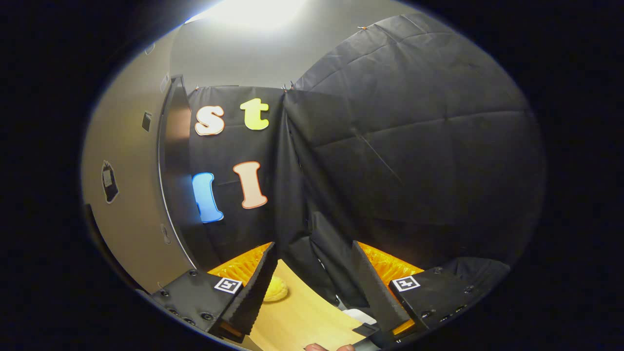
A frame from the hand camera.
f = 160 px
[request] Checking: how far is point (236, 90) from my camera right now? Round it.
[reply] 0.86 meters.
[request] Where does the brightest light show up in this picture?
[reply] At the top, as a white glare
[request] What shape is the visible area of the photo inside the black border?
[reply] Roughly round, like an oval
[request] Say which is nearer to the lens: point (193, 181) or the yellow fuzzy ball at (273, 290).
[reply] The yellow fuzzy ball at (273, 290), by the look of it.
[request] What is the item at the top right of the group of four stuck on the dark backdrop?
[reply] It is a yellow-green letter t.
